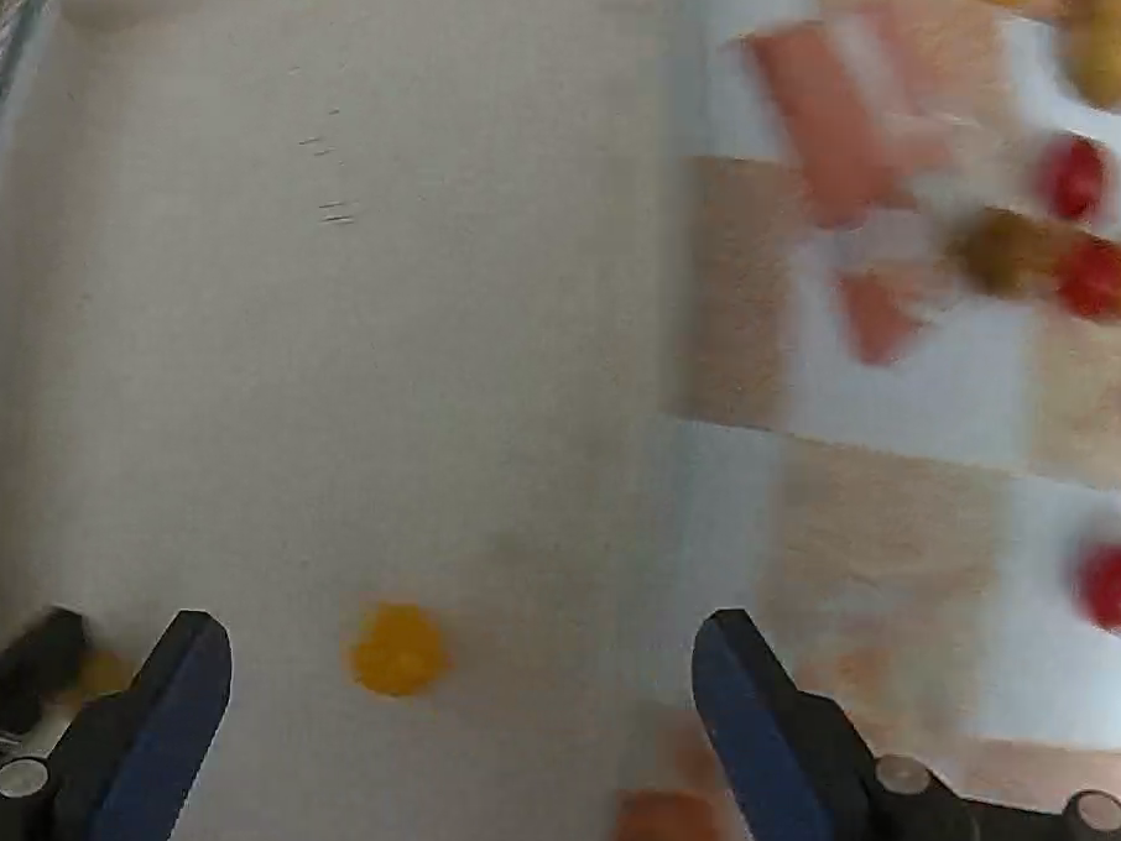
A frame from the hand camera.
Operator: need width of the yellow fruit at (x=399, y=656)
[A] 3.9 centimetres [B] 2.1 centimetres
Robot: B
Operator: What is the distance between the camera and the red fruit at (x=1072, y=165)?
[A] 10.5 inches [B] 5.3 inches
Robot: B
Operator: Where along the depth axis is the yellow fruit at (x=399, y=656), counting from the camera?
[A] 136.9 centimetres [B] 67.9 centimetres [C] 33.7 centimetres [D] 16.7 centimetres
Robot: D
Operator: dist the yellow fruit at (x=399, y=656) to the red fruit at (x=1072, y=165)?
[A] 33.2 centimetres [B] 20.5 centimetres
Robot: B
